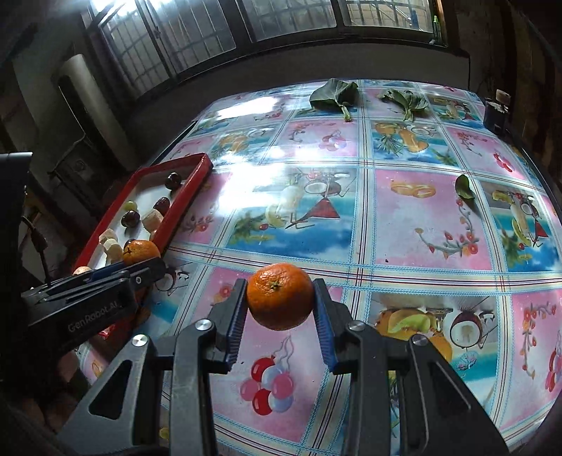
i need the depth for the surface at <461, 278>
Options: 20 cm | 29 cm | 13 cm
13 cm
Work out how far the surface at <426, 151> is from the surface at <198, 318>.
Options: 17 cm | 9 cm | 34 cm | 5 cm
34 cm
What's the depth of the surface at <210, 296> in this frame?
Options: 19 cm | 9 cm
19 cm
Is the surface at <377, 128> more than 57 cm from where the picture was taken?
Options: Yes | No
No
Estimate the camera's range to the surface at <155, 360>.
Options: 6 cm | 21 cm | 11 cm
6 cm
